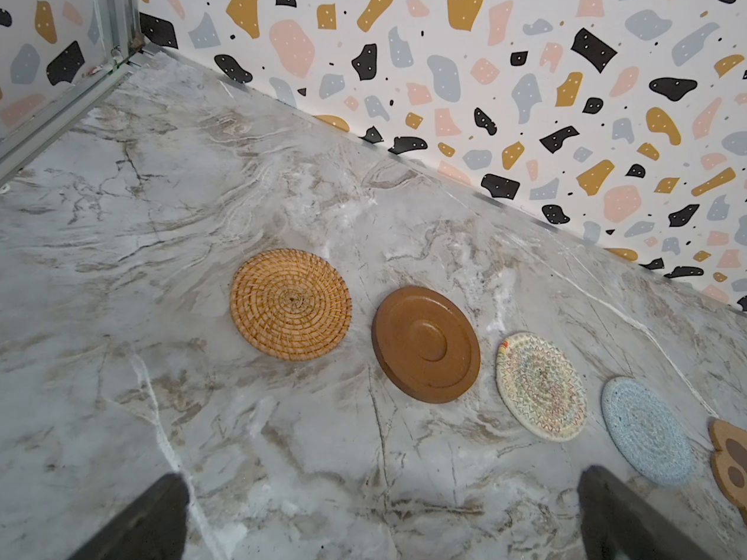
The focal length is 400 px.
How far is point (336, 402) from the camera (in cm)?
32.2
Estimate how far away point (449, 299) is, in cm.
41.4
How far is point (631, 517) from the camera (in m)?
0.07
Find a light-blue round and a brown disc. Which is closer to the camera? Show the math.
Light-blue round: pixel (645, 432), depth: about 41.9 cm
Brown disc: pixel (425, 343), depth: about 37.6 cm
Depths: 37.6 < 41.9
Closer to the camera: brown disc
